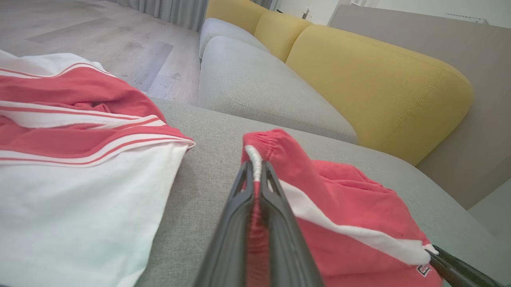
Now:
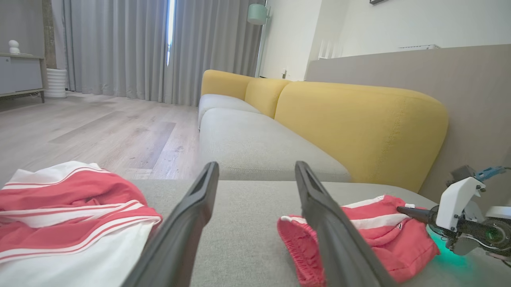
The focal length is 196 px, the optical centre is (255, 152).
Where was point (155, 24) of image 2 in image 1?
out of view
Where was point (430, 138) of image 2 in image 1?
[447, 119]
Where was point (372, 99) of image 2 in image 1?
[406, 63]
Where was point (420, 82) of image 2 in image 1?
[456, 57]
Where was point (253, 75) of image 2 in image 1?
[268, 6]
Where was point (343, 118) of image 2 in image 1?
[366, 78]
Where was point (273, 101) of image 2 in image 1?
[288, 43]
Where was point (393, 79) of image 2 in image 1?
[428, 47]
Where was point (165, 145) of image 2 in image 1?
[161, 69]
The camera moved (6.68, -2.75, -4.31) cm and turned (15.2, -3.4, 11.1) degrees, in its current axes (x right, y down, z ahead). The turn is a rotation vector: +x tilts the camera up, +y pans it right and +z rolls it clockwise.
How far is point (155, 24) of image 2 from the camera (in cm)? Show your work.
Same point in image 1: out of view, so can't triangulate
Depth by eye ≈ 295.8 cm
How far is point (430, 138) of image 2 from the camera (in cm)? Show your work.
Same point in image 1: (447, 119)
Lens distortion: too large to triangulate
Depth by eye ≈ 71.5 cm
